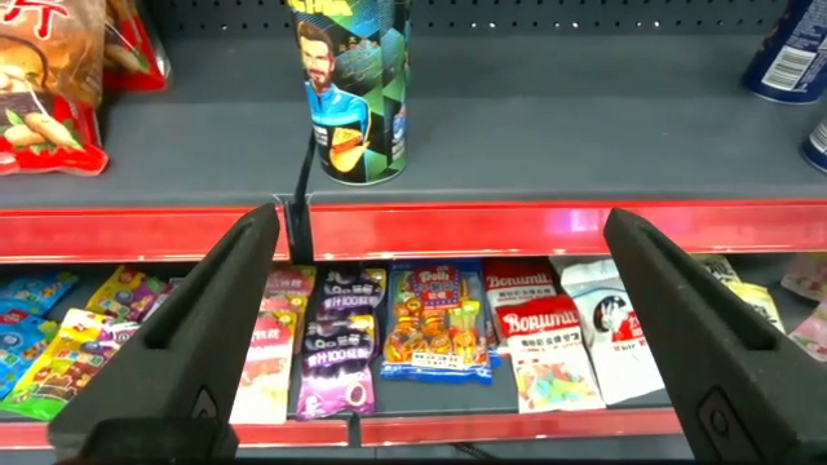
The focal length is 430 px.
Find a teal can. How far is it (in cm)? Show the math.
Pixel: (354, 84)
Edges: (306, 92), (406, 92)
Size in the image = 406 − 306 = 100 px
Actual size ≈ 6.4 cm
Distance = focal length × actual size ÷ size in the image = 430 × 6.4 ÷ 100 = 27.5 cm
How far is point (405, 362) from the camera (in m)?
0.63
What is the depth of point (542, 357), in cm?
63.5
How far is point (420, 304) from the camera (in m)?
0.69
